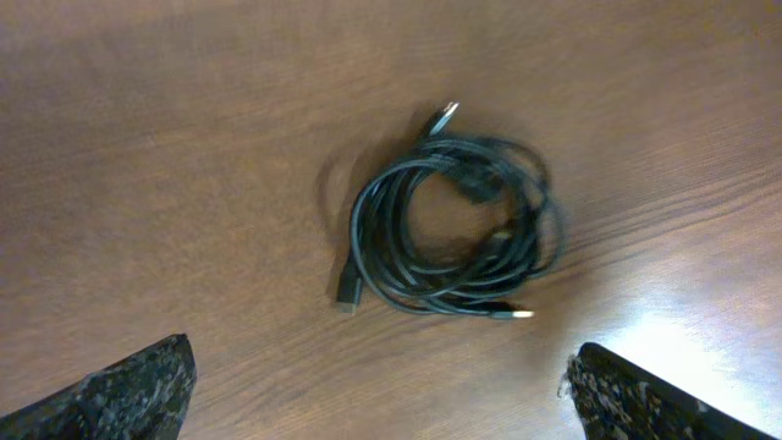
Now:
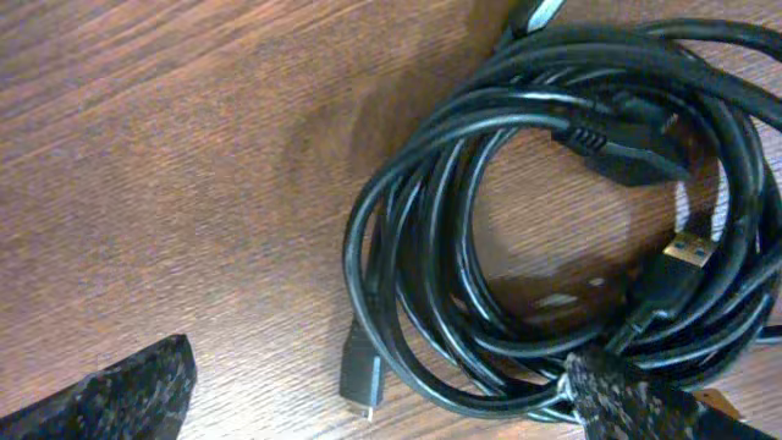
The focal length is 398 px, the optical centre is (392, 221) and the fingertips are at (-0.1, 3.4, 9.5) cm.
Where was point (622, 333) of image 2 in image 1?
[474, 266]
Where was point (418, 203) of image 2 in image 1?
[384, 199]
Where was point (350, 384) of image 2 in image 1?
[343, 294]
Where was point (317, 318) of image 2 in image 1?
[325, 263]
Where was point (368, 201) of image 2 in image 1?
[361, 199]
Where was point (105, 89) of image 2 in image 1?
[234, 139]
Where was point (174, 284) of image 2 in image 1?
[248, 240]
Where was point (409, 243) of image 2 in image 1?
[379, 220]
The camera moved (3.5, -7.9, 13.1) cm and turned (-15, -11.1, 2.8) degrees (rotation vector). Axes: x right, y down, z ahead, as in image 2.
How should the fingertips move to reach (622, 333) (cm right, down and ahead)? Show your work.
Match in image 1: (474, 266)
Lens distortion: small
Corrected for the turn = (474, 266) rotated by (15, 11.1, -2.8) degrees = (560, 154)
Parallax in y = 154 - 333 = -179 px
Pixels from centre = 154 - 221 = -67 px
Depth = (focal length * move down - pixels from centre * move ahead) / parallax = (398 * (-7.9) - (-67) * 13.1) / (-179) = (-3144.2 - (-877.7)) / (-179) = -2266.5 / (-179) = 12.7 cm
Right of the camera = (x - centre x) * depth / focal length = (622 - 392) * 12.7 / 398 = 7.3 cm
Down from the camera = (y - centre y) * depth / focal length = (333 - 221) * 12.7 / 398 = 3.6 cm
Offset = (right, down, depth) - fingertips = (7.3, 3.6, 12.7) - (-0.1, 3.4, 9.5) = (7.4, 0.2, 3.2) cm
Would the fingertips close on that exact spot? no
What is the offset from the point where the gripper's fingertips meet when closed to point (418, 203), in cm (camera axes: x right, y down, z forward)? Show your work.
Match in image 1: (384, 199)
Lens distortion: small
Corrected for the turn = (384, 199) rotated by (15, 11.1, -2.8) degrees = (460, 87)
Parallax in y = 87 - 203 = -116 px
Pixels from centre = 87 - 221 = -134 px
Depth = (focal length * move down - pixels from centre * move ahead) / parallax = (398 * (-7.9) - (-134) * 13.1) / (-116) = (-3144.2 - (-1755.4)) / (-116) = -1388.8 / (-116) = 12.0 cm
Right of the camera = (x - centre x) * depth / focal length = (418 - 392) * 12.0 / 398 = 0.8 cm
Down from the camera = (y - centre y) * depth / focal length = (203 - 221) * 12.0 / 398 = -0.5 cm
Offset = (right, down, depth) - fingertips = (0.8, -0.5, 12.0) - (-0.1, 3.4, 9.5) = (0.9, -3.9, 2.5) cm
Would the fingertips close on that exact spot? no
